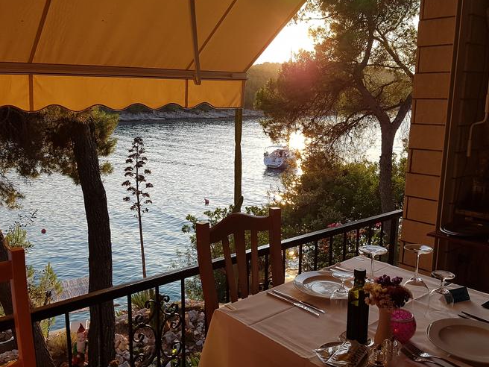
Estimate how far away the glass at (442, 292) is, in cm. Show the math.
Opposite edges: (437, 270), (430, 314)
Real span ≈ 14.1 cm
Span in pixels = √((437 − 430)² + (314 − 270)²) = 45 px
Focal length ≈ 450 px
Depth = focal length × real span ÷ span in pixels = 450 × 14.1 ÷ 45 = 141.0 cm
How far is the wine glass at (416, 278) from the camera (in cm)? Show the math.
Opposite edges: (416, 243), (416, 299)
Real span ≈ 17.1 cm
Span in pixels = 299 − 243 = 56 px
Depth = focal length × real span ÷ span in pixels = 450 × 17.1 ÷ 56 = 137.4 cm
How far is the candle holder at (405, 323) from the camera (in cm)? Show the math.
Opposite edges: (403, 308), (403, 343)
Real span ≈ 9.6 cm
Span in pixels = 343 − 308 = 35 px
Depth = focal length × real span ÷ span in pixels = 450 × 9.6 ÷ 35 = 123.4 cm
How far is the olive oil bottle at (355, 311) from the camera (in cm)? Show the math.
Opposite edges: (359, 269), (356, 341)
Real span ≈ 19.6 cm
Span in pixels = √((359 − 356)² + (341 − 269)²) = 72 px
Depth = focal length × real span ÷ span in pixels = 450 × 19.6 ÷ 72 = 122.5 cm
